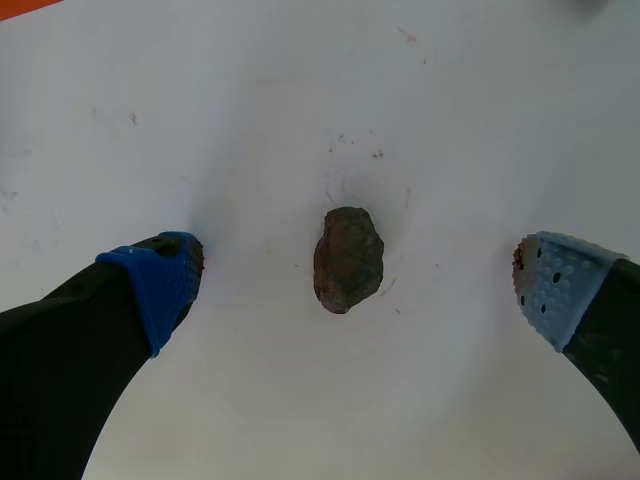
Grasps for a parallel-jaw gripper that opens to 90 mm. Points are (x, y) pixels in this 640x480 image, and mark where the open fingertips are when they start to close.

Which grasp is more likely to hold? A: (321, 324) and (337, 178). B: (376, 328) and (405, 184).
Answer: A

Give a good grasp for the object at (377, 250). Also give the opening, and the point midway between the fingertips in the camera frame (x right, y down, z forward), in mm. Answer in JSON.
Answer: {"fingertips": [[278, 251], [417, 261]], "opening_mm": 41, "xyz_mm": [7, 3, 116]}

